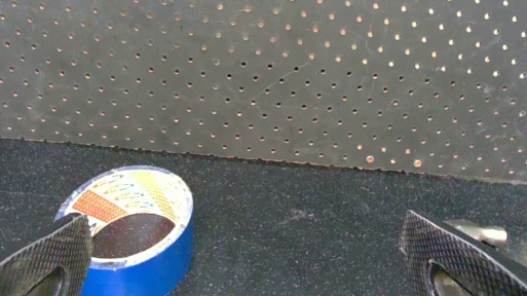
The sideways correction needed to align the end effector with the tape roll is 9.5 centimetres to the left.
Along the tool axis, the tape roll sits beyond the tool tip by 13.7 centimetres.
